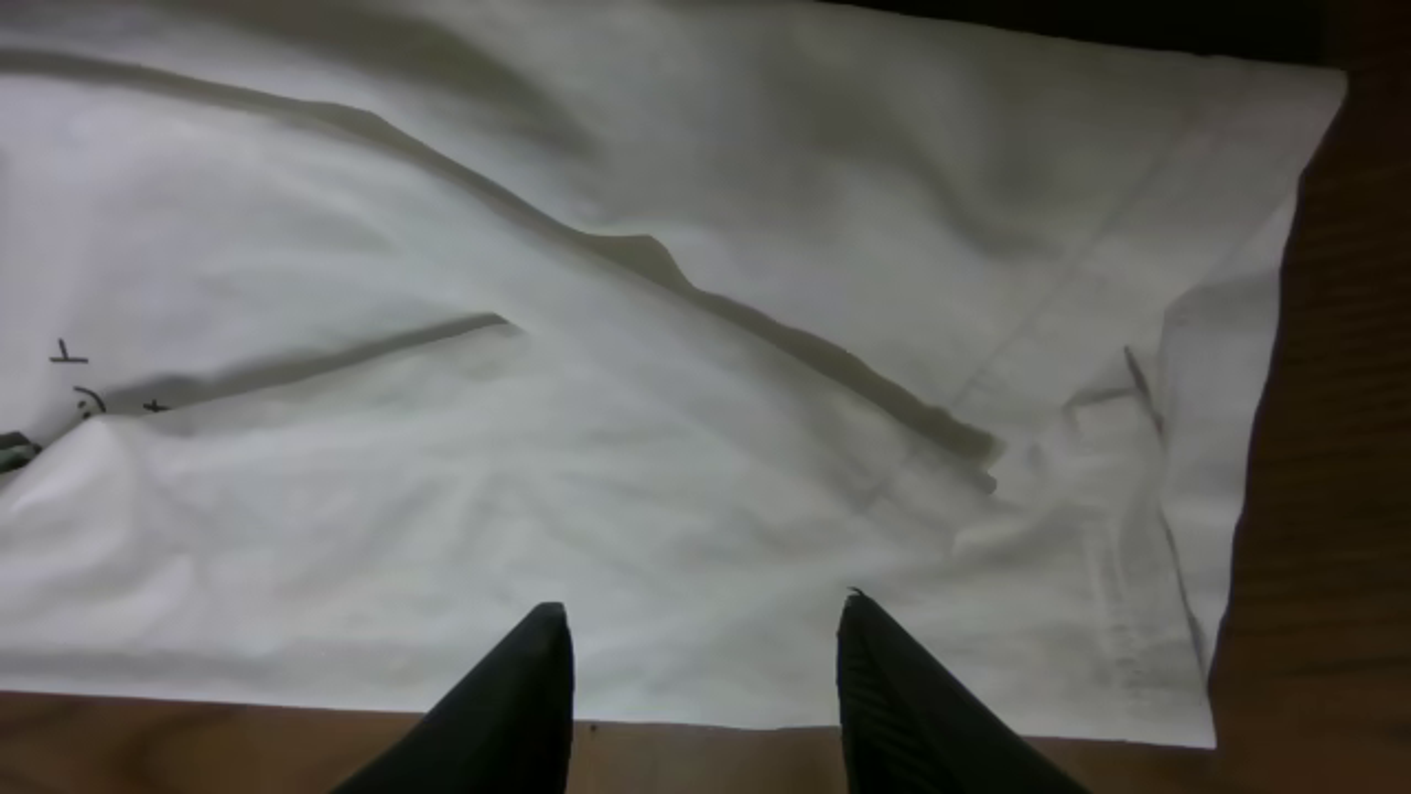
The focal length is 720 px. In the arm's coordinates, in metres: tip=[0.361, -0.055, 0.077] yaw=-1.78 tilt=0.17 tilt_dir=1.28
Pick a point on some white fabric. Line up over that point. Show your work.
White fabric: pixel (320, 179)
Spot straight below the gripper: (763, 394)
Offset right in the picture: about -0.110 m
Offset up in the picture: about 0.048 m
Picture right, in the arm's axes = (cos(yaw), sin(yaw)) = (cos(-1.78), sin(-1.78)) = (-0.208, -0.978)
Picture up, in the arm's axes = (-sin(yaw), cos(yaw)) = (0.978, -0.208)
Move = offset right * picture right + offset up * picture up = -0.110 * (-0.208, -0.978) + 0.048 * (0.978, -0.208) = (0.070, 0.098) m
Target = tip + move = (0.361, -0.055) + (0.070, 0.098) = (0.431, 0.043) m
Length of the move = sqrt(0.070^2 + 0.098^2) = 0.120 m
Already lined up (within 0.02 m)? 0.120 >= 0.02, so no
